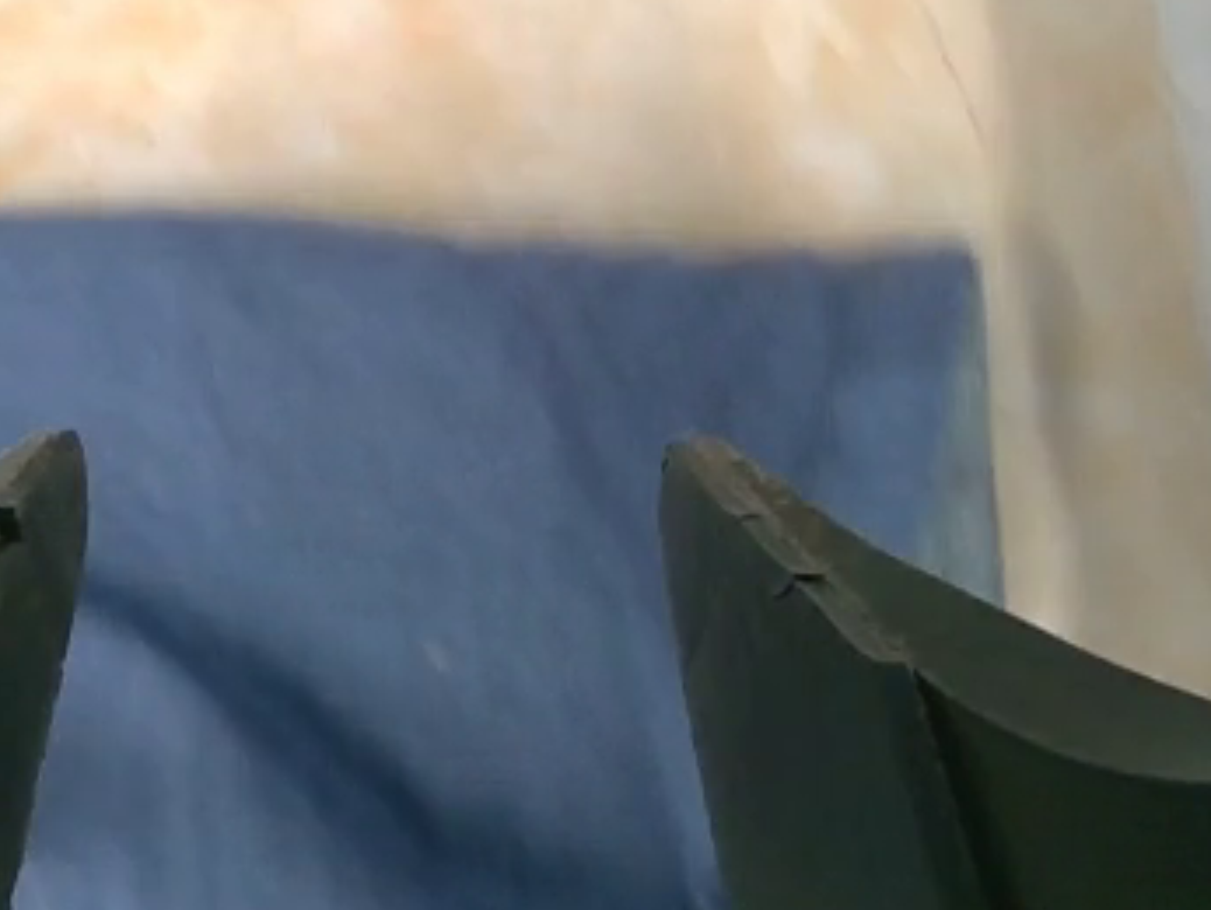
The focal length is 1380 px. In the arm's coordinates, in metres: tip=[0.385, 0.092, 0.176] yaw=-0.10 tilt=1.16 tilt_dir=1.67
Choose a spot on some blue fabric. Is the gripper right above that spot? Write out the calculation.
Blue fabric: pixel (376, 855)
Where the gripper would land: (641, 540)
Offset right in the image ~ -0.054 m
Offset up in the image ~ -0.059 m
Image right, in the arm's axes = (cos(yaw), sin(yaw)) = (cos(-0.10), sin(-0.10)) = (0.995, -0.100)
Image up, in the arm's axes = (-sin(yaw), cos(yaw)) = (0.100, 0.995)
Move = offset right * image right + offset up * image up = -0.054 * (0.995, -0.100) + (-0.059) * (0.100, 0.995) = (-0.060, -0.053) m
Target = tip + move = (0.385, 0.092) + (-0.060, -0.053) = (0.325, 0.039) m
Length of the move = sqrt((-0.060)**2 + (-0.053)**2) = 0.080 m
Lined up (within 0.02 m)? 0.080 >= 0.02, so no
